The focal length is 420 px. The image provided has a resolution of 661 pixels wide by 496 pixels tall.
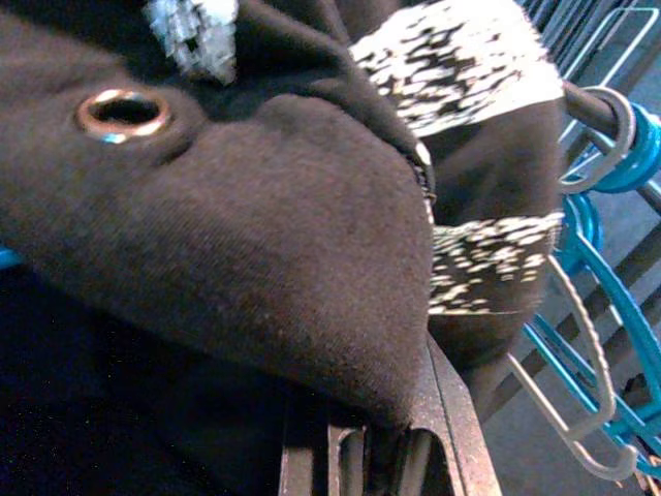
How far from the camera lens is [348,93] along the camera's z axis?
0.073 m

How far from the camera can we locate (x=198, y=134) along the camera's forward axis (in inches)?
2.70

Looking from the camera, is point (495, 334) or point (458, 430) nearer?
point (458, 430)

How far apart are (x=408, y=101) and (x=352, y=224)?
0.129 feet

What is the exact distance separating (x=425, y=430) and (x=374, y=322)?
21mm

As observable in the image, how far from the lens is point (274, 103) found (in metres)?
0.071

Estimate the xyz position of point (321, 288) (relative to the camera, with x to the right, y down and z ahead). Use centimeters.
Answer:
(-0.1, 0.6, 6.1)

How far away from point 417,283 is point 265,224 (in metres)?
0.026

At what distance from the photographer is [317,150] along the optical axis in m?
0.063

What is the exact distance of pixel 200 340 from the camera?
6.2cm

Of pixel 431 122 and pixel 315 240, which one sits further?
pixel 431 122

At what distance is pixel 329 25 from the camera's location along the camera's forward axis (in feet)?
0.244

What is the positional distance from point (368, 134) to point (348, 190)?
1.3 cm

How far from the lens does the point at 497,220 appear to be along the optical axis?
94 mm

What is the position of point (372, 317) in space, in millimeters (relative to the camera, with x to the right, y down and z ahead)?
(6, 11, 60)

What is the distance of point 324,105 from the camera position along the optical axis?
0.071 m

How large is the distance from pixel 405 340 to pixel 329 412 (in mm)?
17

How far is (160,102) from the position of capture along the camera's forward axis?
69 mm

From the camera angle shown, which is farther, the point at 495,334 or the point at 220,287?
the point at 495,334

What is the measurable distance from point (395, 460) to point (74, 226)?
0.061 m

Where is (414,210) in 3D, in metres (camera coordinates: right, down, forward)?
(0.014, -0.005, 0.067)
